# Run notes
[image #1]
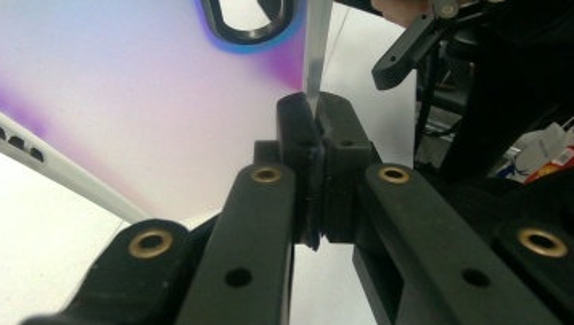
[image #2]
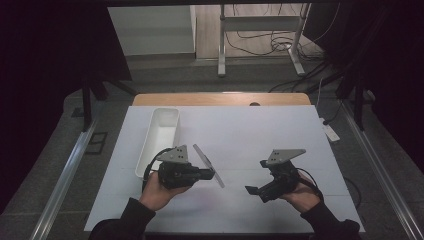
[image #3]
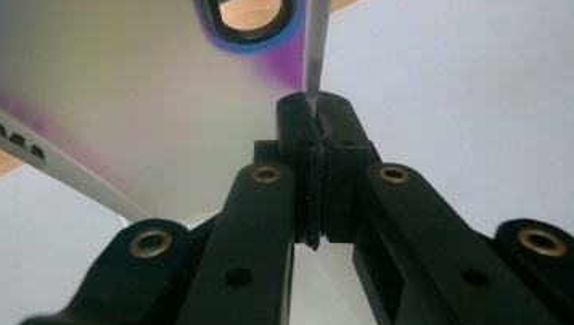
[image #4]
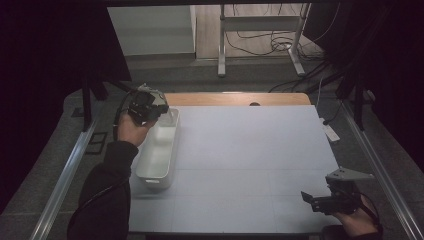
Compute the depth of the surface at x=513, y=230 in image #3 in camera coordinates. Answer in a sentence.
The camera sees the surface at x=513, y=230 in image #3 at a depth of 2.6 in.
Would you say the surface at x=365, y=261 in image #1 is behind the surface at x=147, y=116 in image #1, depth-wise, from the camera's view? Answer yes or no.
no
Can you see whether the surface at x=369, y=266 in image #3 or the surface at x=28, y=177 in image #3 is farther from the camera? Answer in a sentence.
Between the surface at x=369, y=266 in image #3 and the surface at x=28, y=177 in image #3, the more distant from the lens is the surface at x=28, y=177 in image #3.
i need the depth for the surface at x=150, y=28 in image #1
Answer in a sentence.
The z-distance from the camera to the surface at x=150, y=28 in image #1 is 3.9 in.
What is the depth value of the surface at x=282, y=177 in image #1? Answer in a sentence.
The distance between the lens and the surface at x=282, y=177 in image #1 is 3.1 in.
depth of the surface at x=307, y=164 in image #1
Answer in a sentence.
Along the camera's viewing axis, the surface at x=307, y=164 in image #1 is 3.5 in out.
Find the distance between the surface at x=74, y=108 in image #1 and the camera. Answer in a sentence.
In camera coordinates, the surface at x=74, y=108 in image #1 has a depth of 4.4 in.
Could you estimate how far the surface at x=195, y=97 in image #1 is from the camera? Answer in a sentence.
The surface at x=195, y=97 in image #1 appears at a camera distance of 5.0 in.
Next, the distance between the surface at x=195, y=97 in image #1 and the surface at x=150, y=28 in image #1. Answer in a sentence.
Between the surface at x=195, y=97 in image #1 and the surface at x=150, y=28 in image #1, the distance is 1.3 in.
